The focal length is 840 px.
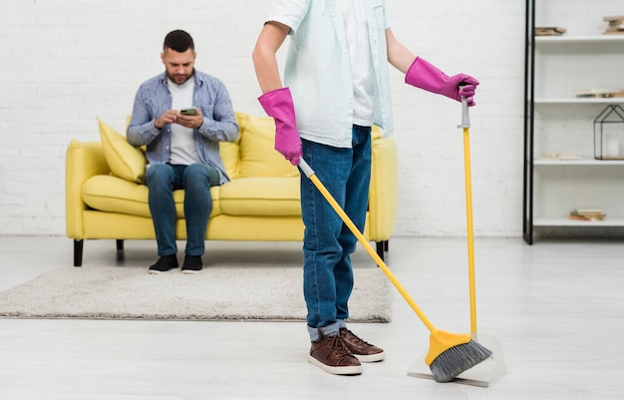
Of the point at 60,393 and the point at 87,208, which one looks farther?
the point at 87,208

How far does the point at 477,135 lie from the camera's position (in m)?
4.96

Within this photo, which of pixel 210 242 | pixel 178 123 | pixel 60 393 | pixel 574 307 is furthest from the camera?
pixel 210 242

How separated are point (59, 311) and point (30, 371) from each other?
679mm

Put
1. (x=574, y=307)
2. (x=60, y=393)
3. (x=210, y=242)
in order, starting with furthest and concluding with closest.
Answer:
(x=210, y=242)
(x=574, y=307)
(x=60, y=393)

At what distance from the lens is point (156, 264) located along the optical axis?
152 inches

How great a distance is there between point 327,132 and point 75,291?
1.60 meters

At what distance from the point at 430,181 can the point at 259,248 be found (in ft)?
3.69

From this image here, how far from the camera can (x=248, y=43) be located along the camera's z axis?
5.03 metres

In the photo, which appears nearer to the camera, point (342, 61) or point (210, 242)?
point (342, 61)

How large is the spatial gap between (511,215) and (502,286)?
1.60 metres

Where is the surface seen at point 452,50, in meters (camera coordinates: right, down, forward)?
(0.83, -0.88, 4.93)

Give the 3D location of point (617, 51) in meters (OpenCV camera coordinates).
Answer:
(1.77, -0.86, 4.84)

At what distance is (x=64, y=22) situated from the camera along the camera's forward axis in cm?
512

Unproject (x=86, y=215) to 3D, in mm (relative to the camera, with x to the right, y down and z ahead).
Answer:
(-1083, 76, 4016)

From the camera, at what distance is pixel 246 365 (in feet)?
7.74

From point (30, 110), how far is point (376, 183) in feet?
8.06

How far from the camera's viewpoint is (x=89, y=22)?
511cm

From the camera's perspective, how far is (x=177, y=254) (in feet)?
14.5

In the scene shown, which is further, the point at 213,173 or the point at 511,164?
the point at 511,164

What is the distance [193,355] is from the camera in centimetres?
247

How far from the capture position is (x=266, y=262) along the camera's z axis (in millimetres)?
4164

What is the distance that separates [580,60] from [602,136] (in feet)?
1.51
